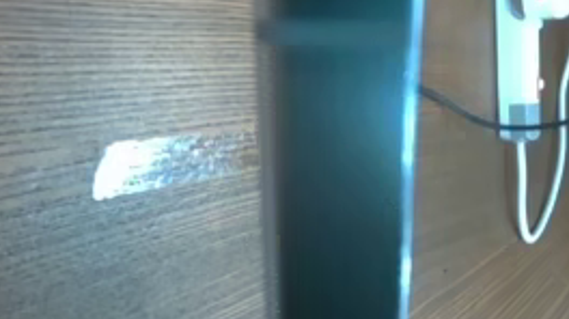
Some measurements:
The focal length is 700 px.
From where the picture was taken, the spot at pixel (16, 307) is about 208 mm away.
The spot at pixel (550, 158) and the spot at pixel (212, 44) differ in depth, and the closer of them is the spot at pixel (212, 44).
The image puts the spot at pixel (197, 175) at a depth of 270 mm.
